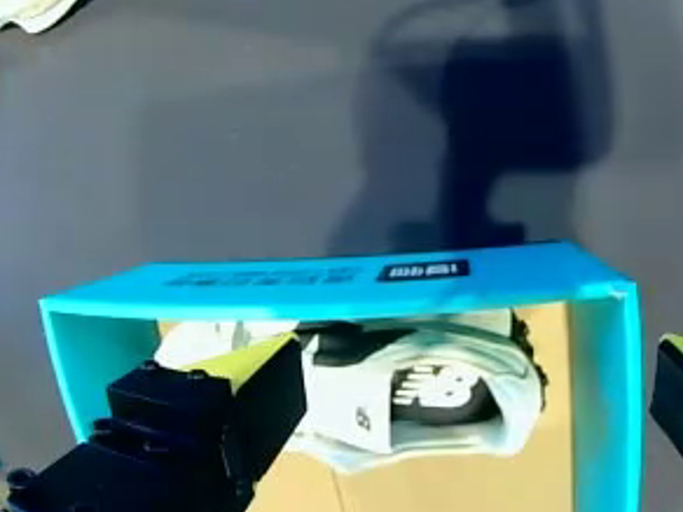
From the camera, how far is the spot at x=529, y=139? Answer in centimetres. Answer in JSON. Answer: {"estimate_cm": 34.5}
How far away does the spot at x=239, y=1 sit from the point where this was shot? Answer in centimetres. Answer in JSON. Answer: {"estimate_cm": 37.9}
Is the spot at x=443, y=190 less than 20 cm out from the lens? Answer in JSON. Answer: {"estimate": false}
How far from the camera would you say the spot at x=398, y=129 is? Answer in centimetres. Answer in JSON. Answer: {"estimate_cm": 36.6}
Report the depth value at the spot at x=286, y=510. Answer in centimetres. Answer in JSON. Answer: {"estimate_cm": 44.4}
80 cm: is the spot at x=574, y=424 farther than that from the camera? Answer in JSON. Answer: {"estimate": false}
